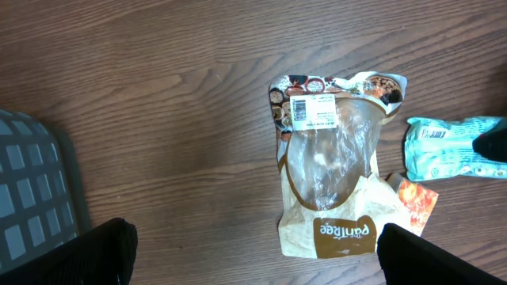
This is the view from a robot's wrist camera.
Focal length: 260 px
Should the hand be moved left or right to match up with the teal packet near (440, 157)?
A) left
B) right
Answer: B
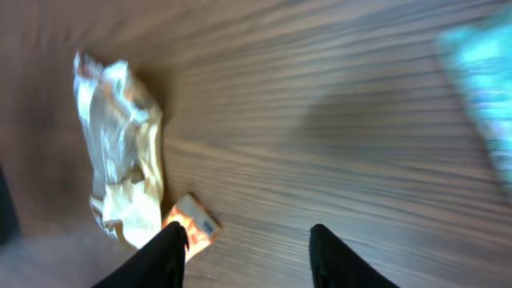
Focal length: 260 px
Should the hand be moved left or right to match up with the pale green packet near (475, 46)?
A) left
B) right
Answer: B
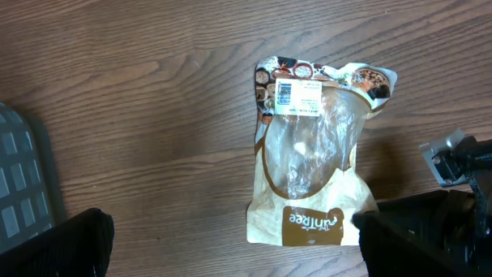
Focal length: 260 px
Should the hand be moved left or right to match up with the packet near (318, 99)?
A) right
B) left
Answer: A
